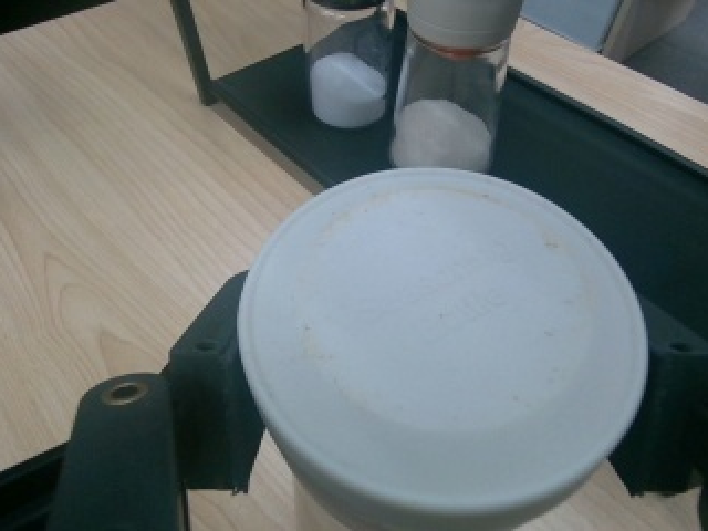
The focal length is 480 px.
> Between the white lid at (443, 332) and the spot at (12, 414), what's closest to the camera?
the white lid at (443, 332)
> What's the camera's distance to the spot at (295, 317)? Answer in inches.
3.0 in
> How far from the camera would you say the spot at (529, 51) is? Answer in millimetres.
528 mm
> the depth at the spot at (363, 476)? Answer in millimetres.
63 mm
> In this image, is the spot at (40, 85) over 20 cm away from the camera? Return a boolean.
true
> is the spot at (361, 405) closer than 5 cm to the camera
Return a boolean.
false
